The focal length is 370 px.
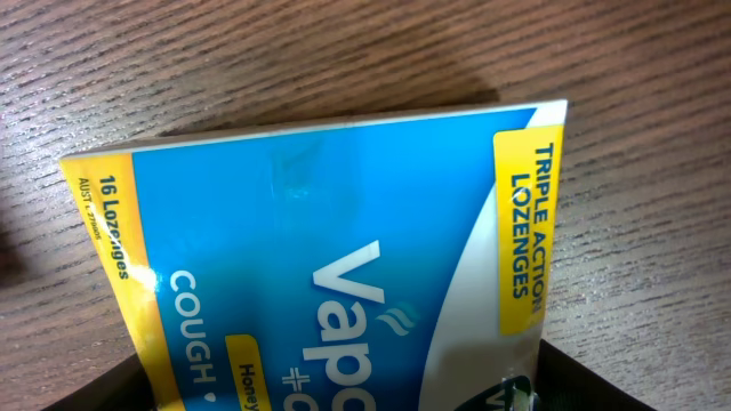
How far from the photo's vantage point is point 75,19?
0.257 feet

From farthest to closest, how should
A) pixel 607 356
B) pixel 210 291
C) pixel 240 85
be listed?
pixel 607 356, pixel 240 85, pixel 210 291

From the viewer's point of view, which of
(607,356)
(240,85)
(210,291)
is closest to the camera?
(210,291)

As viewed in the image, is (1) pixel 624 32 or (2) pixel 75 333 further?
(2) pixel 75 333

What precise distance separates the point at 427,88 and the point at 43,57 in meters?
0.084

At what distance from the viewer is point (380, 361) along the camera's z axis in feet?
0.214

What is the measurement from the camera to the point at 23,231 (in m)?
0.091

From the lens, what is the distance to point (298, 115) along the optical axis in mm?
84

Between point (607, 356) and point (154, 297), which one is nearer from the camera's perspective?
point (154, 297)

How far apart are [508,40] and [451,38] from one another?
1.3 cm

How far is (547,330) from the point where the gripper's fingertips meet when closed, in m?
0.051

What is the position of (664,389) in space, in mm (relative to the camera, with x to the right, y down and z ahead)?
(88, 54, 107)

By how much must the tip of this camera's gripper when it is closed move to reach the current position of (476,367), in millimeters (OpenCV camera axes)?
(21, -5, -28)

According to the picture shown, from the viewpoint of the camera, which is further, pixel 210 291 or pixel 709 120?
pixel 709 120

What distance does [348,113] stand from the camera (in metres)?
0.084

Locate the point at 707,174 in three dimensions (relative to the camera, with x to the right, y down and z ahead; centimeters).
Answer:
(8.4, -0.7, 8.9)

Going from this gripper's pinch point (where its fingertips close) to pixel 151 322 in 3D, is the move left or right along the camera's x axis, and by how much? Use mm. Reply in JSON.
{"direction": "left", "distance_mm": 36}

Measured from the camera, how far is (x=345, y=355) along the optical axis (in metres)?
0.065

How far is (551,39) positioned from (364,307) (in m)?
0.069

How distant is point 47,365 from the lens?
10.3cm

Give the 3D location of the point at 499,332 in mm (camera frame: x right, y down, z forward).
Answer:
(24, 23, 65)

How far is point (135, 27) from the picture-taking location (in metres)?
0.079

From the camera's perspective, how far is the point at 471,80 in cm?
8.2
